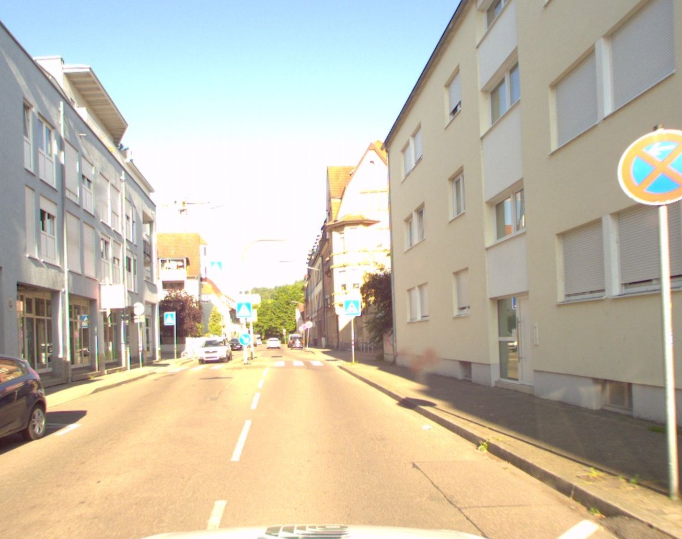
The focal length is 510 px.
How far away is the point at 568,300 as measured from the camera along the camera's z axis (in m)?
9.28

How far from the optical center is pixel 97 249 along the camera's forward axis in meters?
22.1

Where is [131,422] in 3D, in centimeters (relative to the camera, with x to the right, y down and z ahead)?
(-392, 279, 889)

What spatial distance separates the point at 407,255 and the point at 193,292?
48556 millimetres

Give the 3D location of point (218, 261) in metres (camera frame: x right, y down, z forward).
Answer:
(-7.56, -0.45, 30.63)

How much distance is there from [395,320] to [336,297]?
21.3 metres

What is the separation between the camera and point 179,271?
62.8 metres

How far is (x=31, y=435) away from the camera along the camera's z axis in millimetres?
7696

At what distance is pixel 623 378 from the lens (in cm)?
797

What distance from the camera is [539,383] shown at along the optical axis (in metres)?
10.4

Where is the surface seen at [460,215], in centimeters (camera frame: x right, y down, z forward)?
(322, -142, 1470)

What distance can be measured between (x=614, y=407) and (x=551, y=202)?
12.6ft

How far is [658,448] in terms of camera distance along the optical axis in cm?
579

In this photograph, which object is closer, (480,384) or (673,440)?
(673,440)

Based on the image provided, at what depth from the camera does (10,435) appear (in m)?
7.64

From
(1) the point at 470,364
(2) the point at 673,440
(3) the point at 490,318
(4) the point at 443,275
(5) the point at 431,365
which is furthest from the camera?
(5) the point at 431,365

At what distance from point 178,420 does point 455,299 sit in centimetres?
930

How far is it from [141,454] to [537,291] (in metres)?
8.03

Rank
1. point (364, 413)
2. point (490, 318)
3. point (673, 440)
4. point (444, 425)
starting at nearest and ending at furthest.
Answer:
point (673, 440) → point (444, 425) → point (364, 413) → point (490, 318)

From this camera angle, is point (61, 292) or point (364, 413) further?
point (61, 292)

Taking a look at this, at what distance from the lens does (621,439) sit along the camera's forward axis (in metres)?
6.31

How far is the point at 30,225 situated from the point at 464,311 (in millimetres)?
13881
